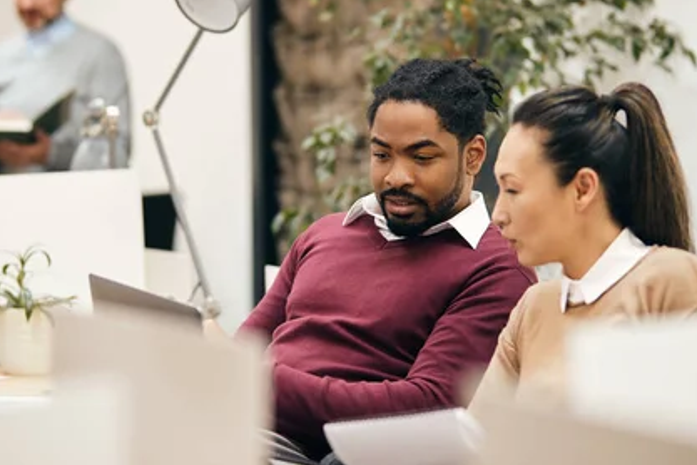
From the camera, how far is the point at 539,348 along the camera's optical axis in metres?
1.95

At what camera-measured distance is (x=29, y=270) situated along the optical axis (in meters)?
2.97

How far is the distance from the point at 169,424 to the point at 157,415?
15 millimetres

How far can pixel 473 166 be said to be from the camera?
2497 mm

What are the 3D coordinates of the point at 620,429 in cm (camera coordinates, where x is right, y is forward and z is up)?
(21, 108, -15)

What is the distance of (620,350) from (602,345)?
0.02 metres

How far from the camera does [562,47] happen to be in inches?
144

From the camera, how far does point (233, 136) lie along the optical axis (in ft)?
17.3

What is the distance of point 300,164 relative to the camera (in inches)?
209

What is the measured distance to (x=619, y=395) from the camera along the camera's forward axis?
46.9 inches

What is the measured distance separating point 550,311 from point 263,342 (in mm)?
856

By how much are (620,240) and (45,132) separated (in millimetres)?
2816

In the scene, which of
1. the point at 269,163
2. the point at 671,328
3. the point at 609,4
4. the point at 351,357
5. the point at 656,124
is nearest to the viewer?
the point at 671,328

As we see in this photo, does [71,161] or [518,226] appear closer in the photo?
[518,226]

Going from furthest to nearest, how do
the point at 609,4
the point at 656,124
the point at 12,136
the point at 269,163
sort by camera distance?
1. the point at 269,163
2. the point at 12,136
3. the point at 609,4
4. the point at 656,124

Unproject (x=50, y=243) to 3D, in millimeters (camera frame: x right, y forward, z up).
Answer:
(-652, 3007, -24)

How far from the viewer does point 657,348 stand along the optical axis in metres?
1.20

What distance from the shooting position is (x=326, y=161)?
3970 mm

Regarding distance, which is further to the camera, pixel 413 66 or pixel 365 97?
pixel 365 97

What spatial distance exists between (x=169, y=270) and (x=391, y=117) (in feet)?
3.85

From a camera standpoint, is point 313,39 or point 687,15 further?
point 313,39

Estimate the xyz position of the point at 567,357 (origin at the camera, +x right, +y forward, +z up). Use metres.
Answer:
(0.30, 1.89, -0.17)

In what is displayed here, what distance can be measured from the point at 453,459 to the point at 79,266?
170 centimetres
